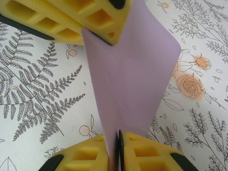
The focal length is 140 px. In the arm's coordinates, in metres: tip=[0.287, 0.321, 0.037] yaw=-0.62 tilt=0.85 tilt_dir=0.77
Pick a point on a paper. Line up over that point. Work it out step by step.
Paper: pixel (131, 78)
Where the gripper would land: (116, 138)
Offset right in the image ~ 0.017 m
Offset up in the image ~ 0.050 m
Image right, in the arm's axes = (cos(yaw), sin(yaw)) = (cos(-0.62), sin(-0.62)) = (0.814, -0.581)
Image up, in the arm's axes = (-sin(yaw), cos(yaw)) = (0.581, 0.814)
Move = offset right * image right + offset up * image up = 0.017 * (0.814, -0.581) + 0.050 * (0.581, 0.814) = (0.043, 0.031) m
New position = tip + move = (0.287, 0.321) + (0.043, 0.031) = (0.330, 0.352) m
Distance to move = sqrt(0.043**2 + 0.031**2) = 0.053 m
Lined up before the move (within 0.02 m)? 0.053 >= 0.02, so no
